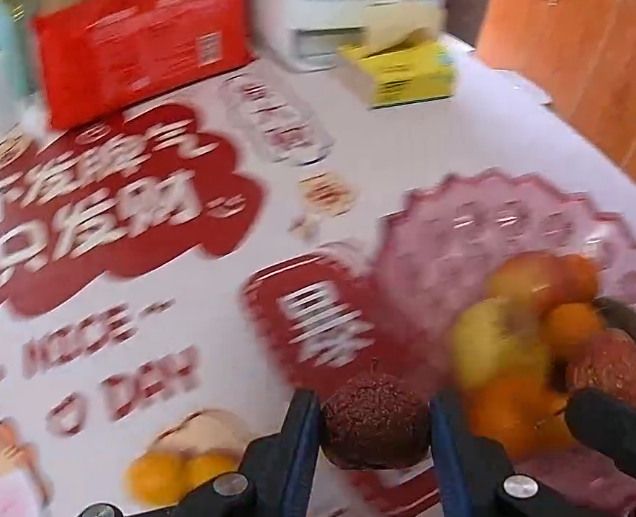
- If you measured from the camera, would the pink scalloped fruit plate at 463,220 or the red carton at 140,32 be closer?
- The pink scalloped fruit plate is closer.
- If you measured from the camera, would the dark red speckled fruit at 374,420 or the yellow tissue box at 403,72 be closer?
- The dark red speckled fruit is closer.
- If you measured from the camera, would pixel 549,368 or pixel 299,367 be closer?
- Pixel 549,368 is closer.
- If you measured from the camera, would pixel 290,97 or pixel 550,340 be closer?
- Pixel 550,340 is closer.
- If you measured from the camera, would pixel 406,285 or pixel 333,133 be closer?
- Pixel 406,285 is closer.
- Kindly provide the distance between the pink scalloped fruit plate at 463,220 and the yellow tissue box at 403,72.
- Around 26.2 centimeters.
- is pixel 200,457 further away than 60 centimeters from cam
Answer yes or no.
- No.
- From pixel 200,457, how far is the red carton at 140,32?
- approx 46.0 centimeters
